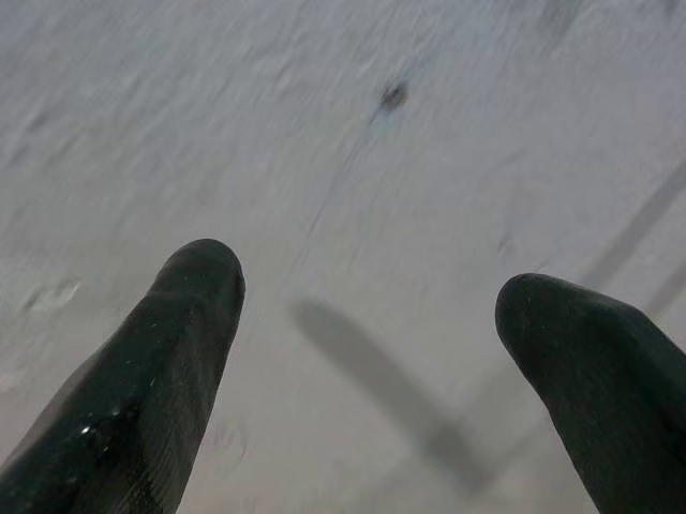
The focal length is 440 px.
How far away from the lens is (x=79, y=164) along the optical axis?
10.1cm

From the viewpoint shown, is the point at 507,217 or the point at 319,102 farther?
the point at 507,217

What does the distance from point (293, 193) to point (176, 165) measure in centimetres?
3.3

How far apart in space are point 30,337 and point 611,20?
19.5 cm

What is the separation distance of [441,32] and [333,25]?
0.100 feet

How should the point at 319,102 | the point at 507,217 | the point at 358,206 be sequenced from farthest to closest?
the point at 507,217
the point at 358,206
the point at 319,102

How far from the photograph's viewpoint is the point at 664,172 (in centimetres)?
18.3

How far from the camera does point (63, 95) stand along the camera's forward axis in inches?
3.64

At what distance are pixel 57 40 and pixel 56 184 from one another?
0.106 ft

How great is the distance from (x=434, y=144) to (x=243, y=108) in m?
0.060

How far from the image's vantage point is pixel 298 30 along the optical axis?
0.103 m

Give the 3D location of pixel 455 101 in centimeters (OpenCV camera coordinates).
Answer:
(3.2, -4.6, 12.9)

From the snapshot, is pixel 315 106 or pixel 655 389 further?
pixel 315 106

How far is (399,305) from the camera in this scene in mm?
173

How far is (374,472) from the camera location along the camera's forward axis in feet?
0.794

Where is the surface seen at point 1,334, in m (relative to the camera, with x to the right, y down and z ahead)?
(-0.095, 0.022, 0.119)

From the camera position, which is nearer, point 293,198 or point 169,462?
point 169,462

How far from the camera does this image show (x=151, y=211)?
114 mm

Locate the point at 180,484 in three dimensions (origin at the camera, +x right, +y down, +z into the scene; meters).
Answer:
(-0.027, 0.038, 0.071)

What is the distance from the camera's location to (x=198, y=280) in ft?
0.277

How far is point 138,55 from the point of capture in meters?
0.093

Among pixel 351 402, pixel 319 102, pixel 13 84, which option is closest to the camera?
pixel 13 84

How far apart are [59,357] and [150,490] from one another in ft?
0.297
